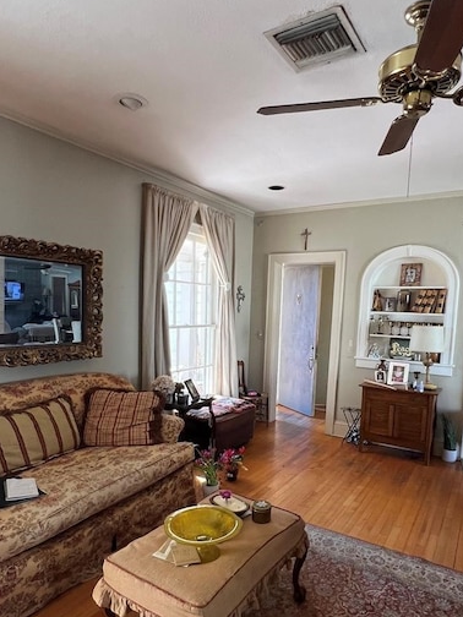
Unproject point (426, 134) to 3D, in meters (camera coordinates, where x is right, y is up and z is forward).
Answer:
(1.33, 1.15, 2.97)

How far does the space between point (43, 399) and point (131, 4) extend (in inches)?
91.8

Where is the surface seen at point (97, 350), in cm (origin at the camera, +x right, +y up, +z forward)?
(-112, -39, 342)

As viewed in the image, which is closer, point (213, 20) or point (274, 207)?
point (213, 20)

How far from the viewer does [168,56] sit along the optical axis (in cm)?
221

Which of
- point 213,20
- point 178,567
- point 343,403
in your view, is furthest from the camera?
point 343,403

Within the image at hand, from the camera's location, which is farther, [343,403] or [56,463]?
[343,403]

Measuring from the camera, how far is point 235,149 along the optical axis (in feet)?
11.1

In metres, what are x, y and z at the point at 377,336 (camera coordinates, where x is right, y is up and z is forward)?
(1.70, -0.37, 4.76)

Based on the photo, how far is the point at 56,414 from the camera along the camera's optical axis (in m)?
2.79

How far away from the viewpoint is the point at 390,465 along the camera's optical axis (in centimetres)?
396

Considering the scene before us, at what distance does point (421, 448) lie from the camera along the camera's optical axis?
4.02 meters

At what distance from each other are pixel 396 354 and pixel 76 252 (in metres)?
3.49

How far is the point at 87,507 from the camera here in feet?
6.91

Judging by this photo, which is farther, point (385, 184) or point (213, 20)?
point (385, 184)

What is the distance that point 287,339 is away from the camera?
6272mm

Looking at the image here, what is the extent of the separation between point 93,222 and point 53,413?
159 cm

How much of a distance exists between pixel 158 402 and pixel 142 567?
1.67m

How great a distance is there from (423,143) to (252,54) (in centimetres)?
163

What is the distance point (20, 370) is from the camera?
2939mm

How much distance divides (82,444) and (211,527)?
1.48 metres

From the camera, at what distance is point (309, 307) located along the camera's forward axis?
5974 mm

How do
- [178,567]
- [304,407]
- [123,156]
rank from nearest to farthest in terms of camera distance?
[178,567] → [123,156] → [304,407]
